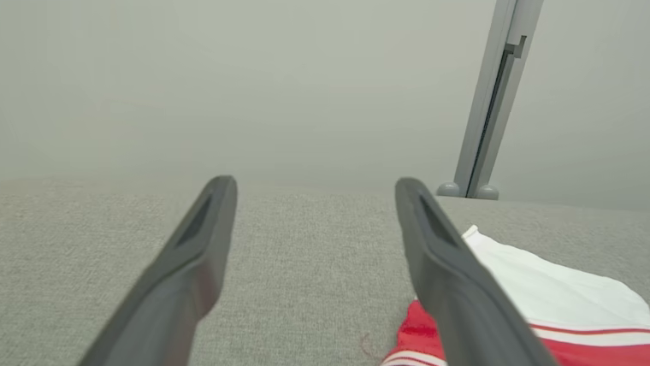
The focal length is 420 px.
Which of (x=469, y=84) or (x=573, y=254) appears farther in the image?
(x=469, y=84)

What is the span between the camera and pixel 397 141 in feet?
2.307

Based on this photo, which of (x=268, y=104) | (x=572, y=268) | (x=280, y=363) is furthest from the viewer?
(x=268, y=104)

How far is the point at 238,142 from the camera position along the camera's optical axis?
710 mm

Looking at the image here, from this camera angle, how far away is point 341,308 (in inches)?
10.92

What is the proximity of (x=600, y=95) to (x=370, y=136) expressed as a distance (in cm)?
37.5

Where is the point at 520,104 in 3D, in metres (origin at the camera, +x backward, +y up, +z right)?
(-0.671, 0.126, 0.317)

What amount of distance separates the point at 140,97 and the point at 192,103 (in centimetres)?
8.3

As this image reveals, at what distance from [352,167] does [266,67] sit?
22.2 centimetres

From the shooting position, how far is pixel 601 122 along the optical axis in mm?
681

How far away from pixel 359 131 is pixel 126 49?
390mm

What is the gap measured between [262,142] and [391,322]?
1.608ft

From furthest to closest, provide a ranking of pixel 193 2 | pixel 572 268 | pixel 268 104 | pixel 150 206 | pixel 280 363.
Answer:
pixel 268 104, pixel 193 2, pixel 150 206, pixel 572 268, pixel 280 363

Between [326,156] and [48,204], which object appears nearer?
[48,204]

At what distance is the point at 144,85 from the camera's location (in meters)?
0.667

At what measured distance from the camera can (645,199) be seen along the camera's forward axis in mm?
746

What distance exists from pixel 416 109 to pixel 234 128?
30.1cm

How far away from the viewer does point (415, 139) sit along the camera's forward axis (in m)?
0.701

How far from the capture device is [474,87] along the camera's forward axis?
66.1 centimetres

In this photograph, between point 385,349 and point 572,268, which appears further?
point 572,268

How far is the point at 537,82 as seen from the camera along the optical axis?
2.144 ft

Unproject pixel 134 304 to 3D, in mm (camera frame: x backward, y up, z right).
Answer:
(-69, -20, -31)

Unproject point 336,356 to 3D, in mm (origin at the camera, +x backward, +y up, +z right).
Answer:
(-245, -100, 7)
